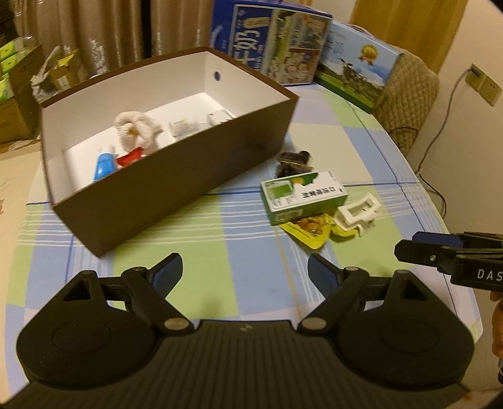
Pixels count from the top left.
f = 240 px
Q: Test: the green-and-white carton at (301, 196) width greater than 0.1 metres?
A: No.
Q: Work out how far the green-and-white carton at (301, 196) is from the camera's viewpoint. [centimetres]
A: 31.2 centimetres.
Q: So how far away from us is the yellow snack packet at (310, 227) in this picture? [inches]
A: 11.9 inches.
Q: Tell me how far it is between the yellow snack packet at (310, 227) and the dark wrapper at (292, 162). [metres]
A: 0.103 metres.
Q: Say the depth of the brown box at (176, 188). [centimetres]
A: 27.8 centimetres.
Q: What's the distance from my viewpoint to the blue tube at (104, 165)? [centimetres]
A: 31.0 centimetres.
